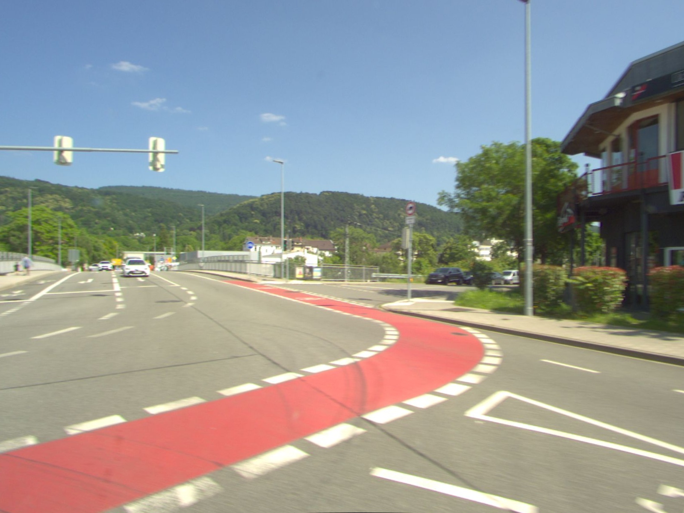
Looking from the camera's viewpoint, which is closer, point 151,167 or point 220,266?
point 151,167

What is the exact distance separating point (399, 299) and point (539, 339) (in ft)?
35.6

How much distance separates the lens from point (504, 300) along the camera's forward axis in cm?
1545

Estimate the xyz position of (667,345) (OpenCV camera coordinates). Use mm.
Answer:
(6355, 1672, 7909)

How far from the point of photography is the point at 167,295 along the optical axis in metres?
18.9

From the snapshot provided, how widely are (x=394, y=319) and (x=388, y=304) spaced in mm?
5271

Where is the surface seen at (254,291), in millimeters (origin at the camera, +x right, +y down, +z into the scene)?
(-4590, 1774, 22232)

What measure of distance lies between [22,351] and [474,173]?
2050 centimetres

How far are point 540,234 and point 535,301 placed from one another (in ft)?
25.3

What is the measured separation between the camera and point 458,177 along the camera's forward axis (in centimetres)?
2178

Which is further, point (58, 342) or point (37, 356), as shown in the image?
point (58, 342)

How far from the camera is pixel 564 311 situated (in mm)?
11994

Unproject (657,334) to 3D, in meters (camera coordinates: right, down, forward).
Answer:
(7.02, 1.66, 9.04)

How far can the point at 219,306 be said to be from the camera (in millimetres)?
14774

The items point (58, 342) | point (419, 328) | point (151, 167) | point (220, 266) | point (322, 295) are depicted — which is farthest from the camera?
point (220, 266)

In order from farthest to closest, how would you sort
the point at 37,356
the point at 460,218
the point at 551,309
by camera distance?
the point at 460,218
the point at 551,309
the point at 37,356

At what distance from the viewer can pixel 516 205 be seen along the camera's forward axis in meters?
18.7

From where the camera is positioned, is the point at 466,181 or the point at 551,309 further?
the point at 466,181

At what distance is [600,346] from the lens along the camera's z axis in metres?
8.01

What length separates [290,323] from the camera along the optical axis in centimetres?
1066

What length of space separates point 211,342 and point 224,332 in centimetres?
107

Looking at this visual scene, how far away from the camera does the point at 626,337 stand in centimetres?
873

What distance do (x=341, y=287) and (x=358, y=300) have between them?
8878 mm
